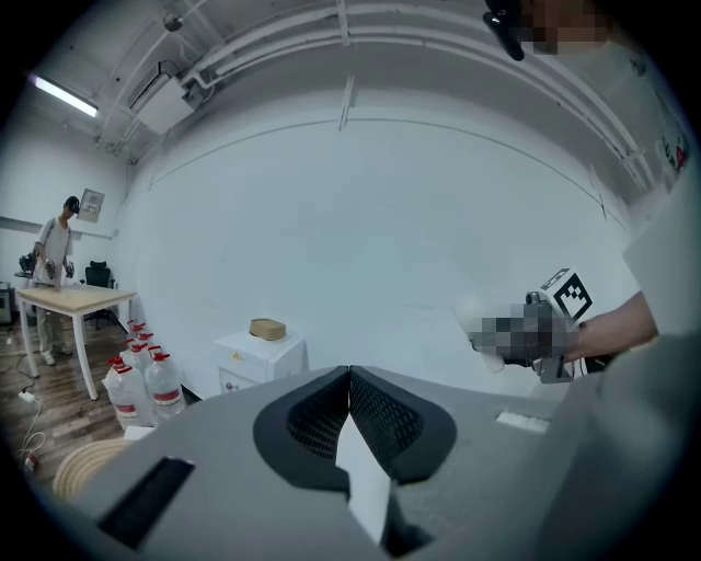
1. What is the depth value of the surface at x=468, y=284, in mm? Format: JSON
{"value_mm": 706}
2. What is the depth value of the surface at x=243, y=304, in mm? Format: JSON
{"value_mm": 836}
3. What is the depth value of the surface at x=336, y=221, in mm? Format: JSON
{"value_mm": 791}
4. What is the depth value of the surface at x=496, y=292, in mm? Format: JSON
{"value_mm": 685}
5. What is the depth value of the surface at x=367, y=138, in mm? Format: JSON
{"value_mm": 796}
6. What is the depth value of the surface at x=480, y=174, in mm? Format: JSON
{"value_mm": 712}
